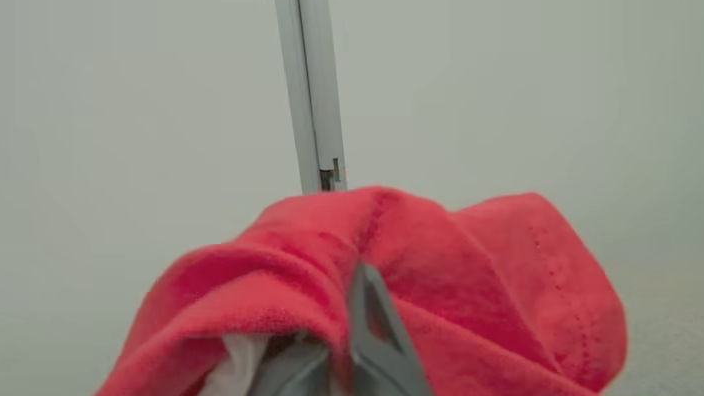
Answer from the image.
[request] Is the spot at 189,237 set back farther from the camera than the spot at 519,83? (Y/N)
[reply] N
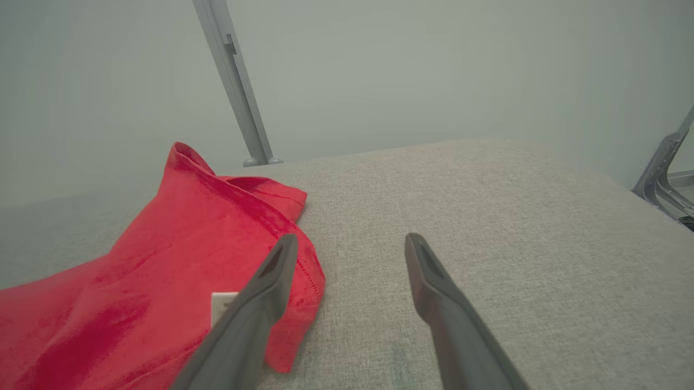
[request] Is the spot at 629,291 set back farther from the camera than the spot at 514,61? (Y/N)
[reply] N
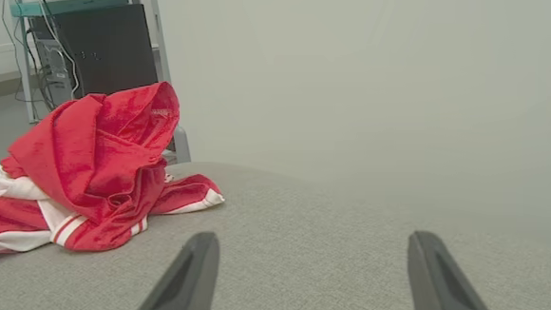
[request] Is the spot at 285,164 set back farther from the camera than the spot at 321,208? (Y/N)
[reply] Y
